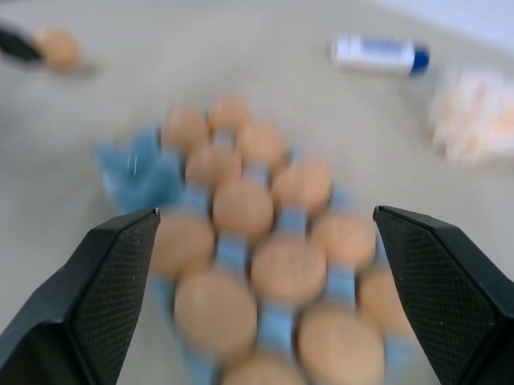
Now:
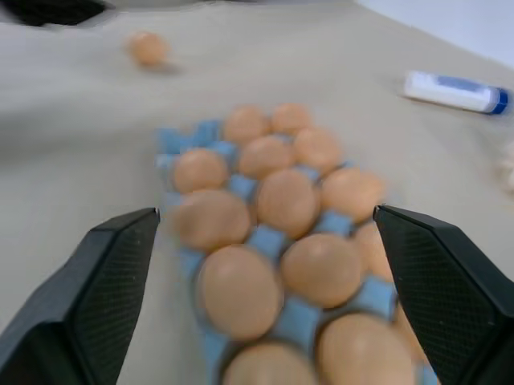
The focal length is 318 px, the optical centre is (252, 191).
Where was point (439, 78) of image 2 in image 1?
[365, 44]
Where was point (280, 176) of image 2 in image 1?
[233, 182]
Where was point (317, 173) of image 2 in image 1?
[266, 169]
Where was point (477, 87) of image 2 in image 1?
[399, 48]
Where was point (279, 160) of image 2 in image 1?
[228, 162]
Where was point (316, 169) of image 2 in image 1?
[264, 166]
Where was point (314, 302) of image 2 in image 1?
[287, 306]
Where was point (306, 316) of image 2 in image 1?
[283, 321]
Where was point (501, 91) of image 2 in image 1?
[420, 50]
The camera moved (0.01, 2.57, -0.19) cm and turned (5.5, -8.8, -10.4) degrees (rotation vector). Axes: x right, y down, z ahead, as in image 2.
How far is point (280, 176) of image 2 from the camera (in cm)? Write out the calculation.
Same point in image 1: (233, 182)
Lens distortion: small
Without the rotation = (233, 182) rotated by (-5.5, 8.8, 10.4) degrees = (281, 214)
Shift in y = 214 − 176 = 38 px
Pixels from centre = 214 − 191 = 23 px
Depth = (focal length × move down − pixels from centre × move ahead) / shift = (318 × 2.57 − 23 × (-0.19)) / 38 = (817.26 − (-4.37)) / 38 = 821.63 / 38 = 21.6 cm
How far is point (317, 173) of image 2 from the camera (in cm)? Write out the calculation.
Same point in image 1: (266, 169)
Lens distortion: small
Without the rotation = (266, 169) rotated by (-5.5, 8.8, 10.4) degrees = (316, 207)
Shift in y = 207 − 173 = 34 px
Pixels from centre = 207 − 191 = 16 px
Depth = (focal length × move down − pixels from centre × move ahead) / shift = (318 × 2.57 − 16 × (-0.19)) / 34 = (817.26 − (-3.04)) / 34 = 820.3 / 34 = 24.1 cm
